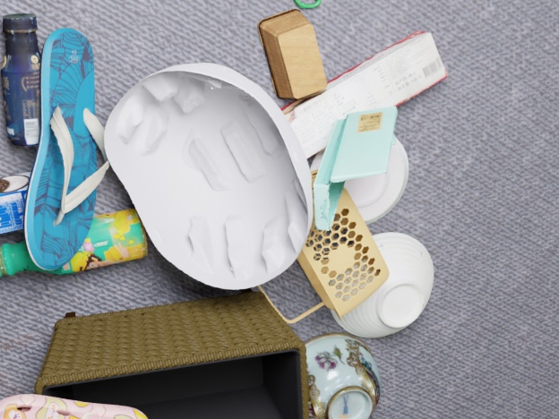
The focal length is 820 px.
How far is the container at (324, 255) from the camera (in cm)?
113.5
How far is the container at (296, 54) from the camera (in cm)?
107.9
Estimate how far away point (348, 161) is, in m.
0.987
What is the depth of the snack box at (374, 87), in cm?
113.1
